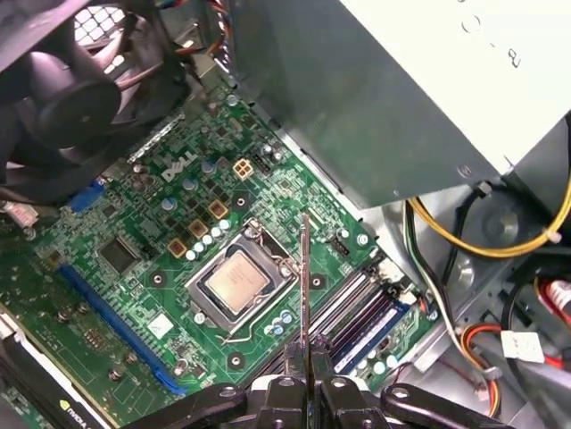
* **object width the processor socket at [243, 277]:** 4.6 centimeters
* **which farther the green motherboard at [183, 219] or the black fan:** the green motherboard
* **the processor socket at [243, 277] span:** 6.6 centimeters
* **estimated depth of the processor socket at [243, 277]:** 23.3 centimeters
